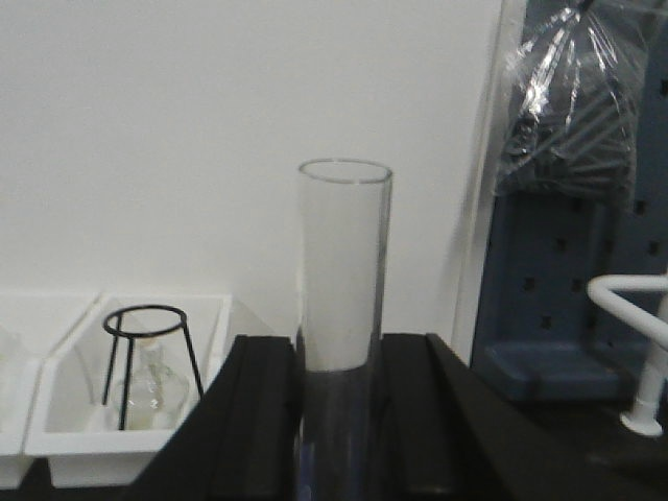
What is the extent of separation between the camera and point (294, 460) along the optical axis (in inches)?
3.49

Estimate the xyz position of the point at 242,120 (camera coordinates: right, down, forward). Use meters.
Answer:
(-0.113, -0.139, 0.627)

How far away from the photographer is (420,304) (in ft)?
2.357

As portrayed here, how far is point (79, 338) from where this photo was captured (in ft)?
1.721

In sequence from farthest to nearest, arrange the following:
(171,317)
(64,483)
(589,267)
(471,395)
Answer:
(589,267) > (171,317) > (64,483) > (471,395)

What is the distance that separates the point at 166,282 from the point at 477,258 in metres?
0.410

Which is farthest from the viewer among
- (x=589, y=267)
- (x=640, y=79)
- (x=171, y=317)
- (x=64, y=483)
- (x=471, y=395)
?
(x=589, y=267)

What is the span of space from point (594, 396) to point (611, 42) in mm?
436

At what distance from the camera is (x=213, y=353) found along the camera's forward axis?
0.502 meters

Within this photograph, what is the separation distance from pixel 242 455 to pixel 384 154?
60.9 cm

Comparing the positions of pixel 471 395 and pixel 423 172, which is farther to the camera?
pixel 423 172

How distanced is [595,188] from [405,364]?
613mm

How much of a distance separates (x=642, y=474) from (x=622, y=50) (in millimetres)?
477

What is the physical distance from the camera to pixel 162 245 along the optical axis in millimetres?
646

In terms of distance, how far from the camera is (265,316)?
688 mm

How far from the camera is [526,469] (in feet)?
0.221

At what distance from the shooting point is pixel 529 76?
610 millimetres

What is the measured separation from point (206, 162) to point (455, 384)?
0.580m

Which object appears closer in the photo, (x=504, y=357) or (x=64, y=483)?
(x=64, y=483)

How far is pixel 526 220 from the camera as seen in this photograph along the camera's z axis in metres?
0.680

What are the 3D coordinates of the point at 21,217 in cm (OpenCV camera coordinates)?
(-37.0, -2.1, 61.3)

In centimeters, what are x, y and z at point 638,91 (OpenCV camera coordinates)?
(36.1, -17.2, 62.5)
